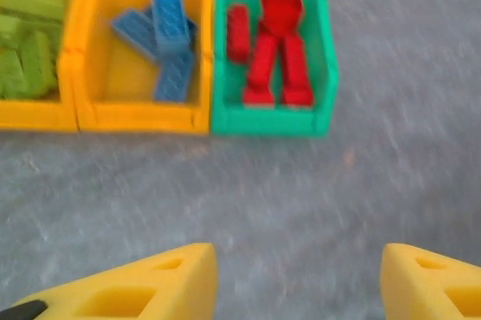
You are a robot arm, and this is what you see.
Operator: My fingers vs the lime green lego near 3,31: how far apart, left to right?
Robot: 294 mm left
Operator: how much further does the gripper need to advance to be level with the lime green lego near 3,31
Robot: 313 mm
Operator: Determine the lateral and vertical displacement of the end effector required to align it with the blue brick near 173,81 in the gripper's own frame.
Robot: 130 mm left, then 76 mm down
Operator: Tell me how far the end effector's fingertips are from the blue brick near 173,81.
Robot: 349 mm
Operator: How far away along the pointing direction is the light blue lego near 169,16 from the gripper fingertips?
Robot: 350 mm
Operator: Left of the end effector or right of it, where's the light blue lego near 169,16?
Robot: left
